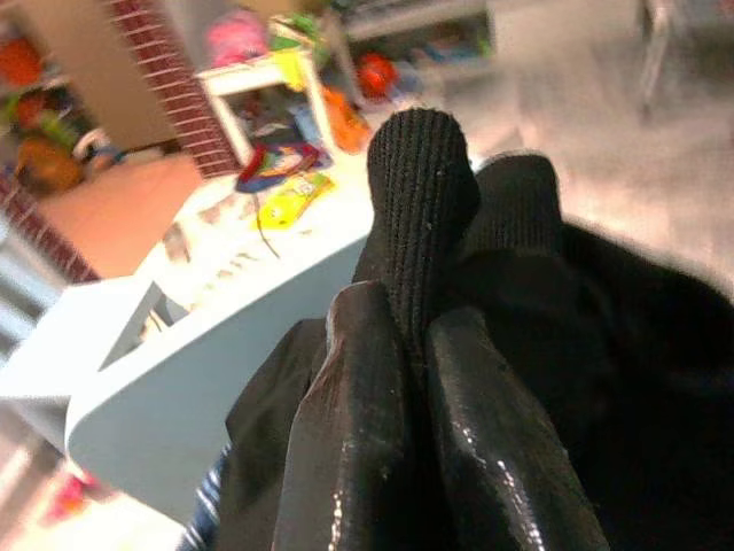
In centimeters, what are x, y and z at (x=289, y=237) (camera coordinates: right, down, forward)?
(-23.3, -10.9, 135.6)

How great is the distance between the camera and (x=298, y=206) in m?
1.45

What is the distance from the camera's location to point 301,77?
4.993 ft

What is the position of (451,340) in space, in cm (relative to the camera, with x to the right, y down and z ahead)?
(1.2, 1.0, 7.2)

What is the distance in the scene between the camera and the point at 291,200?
4.868 feet

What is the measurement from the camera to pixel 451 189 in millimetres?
85

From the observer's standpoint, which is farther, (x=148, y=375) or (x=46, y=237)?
(x=46, y=237)

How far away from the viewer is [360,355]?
0.223ft

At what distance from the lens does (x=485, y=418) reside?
59mm

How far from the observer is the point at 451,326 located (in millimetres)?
75

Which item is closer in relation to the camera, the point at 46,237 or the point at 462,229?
the point at 462,229

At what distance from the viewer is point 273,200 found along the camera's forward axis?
1513 mm

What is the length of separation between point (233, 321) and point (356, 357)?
0.801 ft

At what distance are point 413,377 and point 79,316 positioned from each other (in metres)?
1.04

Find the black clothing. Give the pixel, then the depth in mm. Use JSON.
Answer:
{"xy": [418, 184], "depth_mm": 84}

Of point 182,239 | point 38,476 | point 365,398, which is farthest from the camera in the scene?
point 182,239

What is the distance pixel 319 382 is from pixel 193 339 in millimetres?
244

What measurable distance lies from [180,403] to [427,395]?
0.27m
